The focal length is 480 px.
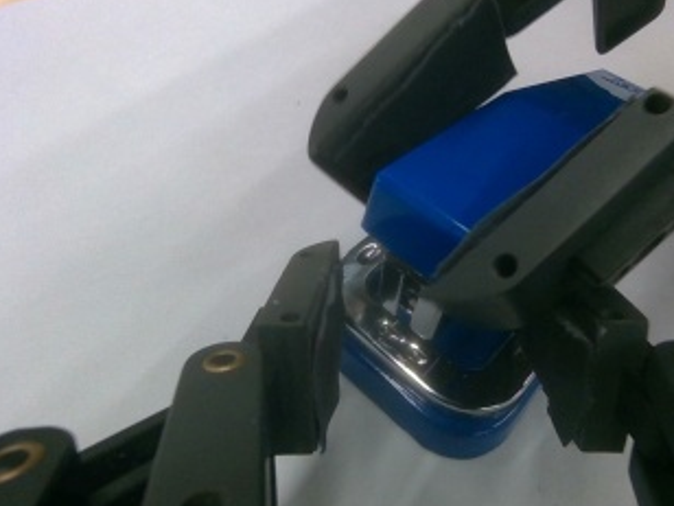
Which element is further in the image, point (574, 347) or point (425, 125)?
point (425, 125)

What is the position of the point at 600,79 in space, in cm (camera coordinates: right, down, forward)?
(5.6, -3.7, 9.6)

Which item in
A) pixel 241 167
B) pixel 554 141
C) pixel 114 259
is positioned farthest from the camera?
pixel 241 167

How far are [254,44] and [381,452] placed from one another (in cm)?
17.8

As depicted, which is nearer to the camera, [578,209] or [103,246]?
[578,209]

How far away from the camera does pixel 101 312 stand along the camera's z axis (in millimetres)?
131

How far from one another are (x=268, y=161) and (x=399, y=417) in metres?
0.098

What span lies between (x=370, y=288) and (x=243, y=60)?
0.138 metres

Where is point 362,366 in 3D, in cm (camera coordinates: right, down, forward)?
(0.6, 2.6, 11.1)

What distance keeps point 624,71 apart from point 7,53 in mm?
266

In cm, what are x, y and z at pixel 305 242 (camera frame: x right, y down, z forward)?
(-0.9, -0.3, 14.5)

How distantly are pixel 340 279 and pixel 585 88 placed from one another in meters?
0.065

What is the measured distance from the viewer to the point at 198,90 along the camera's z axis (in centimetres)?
19.1

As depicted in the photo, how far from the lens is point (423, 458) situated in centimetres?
10.7

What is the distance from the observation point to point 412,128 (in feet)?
0.291

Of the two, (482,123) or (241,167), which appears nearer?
(482,123)

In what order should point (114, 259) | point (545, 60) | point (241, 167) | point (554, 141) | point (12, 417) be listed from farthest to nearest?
point (545, 60) > point (241, 167) > point (114, 259) > point (12, 417) > point (554, 141)

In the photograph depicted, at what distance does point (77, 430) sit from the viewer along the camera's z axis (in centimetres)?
11.2

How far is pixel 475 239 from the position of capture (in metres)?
0.069

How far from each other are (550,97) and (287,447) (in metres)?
0.084

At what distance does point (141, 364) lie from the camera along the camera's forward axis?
0.122 metres

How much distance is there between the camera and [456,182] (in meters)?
0.079

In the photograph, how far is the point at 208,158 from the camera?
167 millimetres
